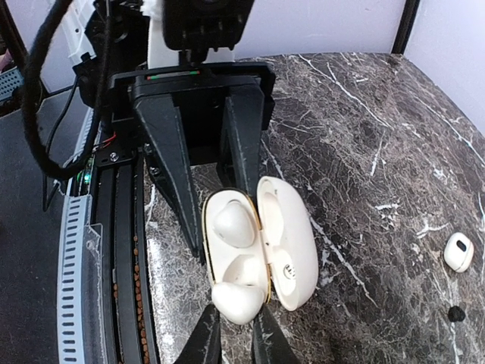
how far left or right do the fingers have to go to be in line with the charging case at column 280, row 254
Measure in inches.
Right by 0.7 inches.
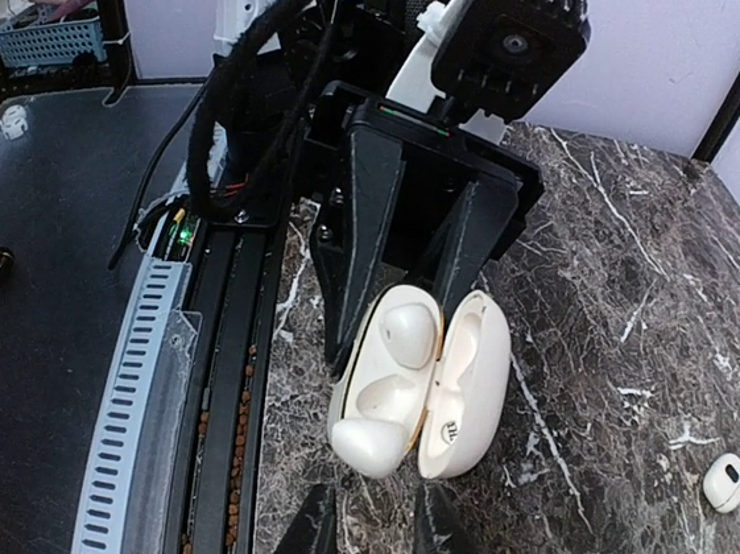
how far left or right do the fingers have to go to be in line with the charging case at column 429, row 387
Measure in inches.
Right by 0.6 inches.
